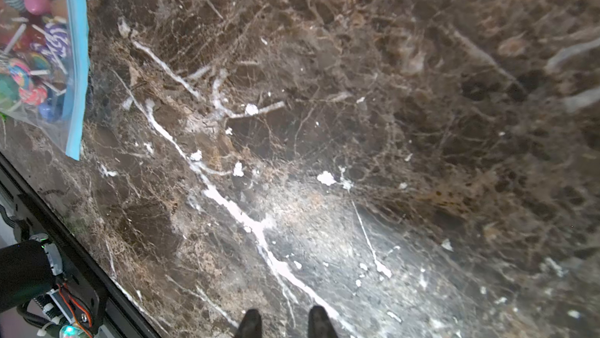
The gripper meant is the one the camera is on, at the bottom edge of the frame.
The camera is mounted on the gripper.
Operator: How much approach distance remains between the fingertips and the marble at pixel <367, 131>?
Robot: 6.8 centimetres.
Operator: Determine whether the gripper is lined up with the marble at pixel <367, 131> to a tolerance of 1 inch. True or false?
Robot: false
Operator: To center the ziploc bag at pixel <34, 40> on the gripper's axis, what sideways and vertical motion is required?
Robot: It's 22.1 centimetres to the left and 8.8 centimetres up.
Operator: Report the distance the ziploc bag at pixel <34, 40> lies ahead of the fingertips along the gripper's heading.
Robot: 18.4 centimetres.
